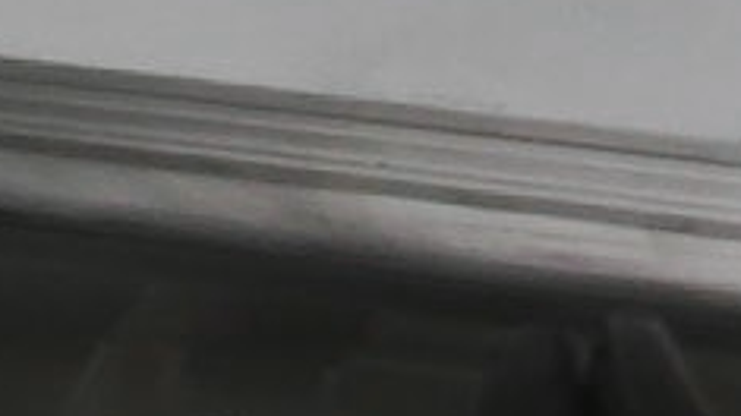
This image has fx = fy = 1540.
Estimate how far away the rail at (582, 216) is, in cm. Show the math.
Real size ~ 1.9 cm
Edge pixels: (575, 278), (594, 131)
Size in the image = sqrt((594 - 575)**2 + (278 - 131)**2) = 148 px
Depth = focal length * real size / size in the image = 1540 * 1.9 / 148 = 19.8 cm
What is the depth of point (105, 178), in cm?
20.2
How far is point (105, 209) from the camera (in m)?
0.203
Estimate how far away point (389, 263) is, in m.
0.209
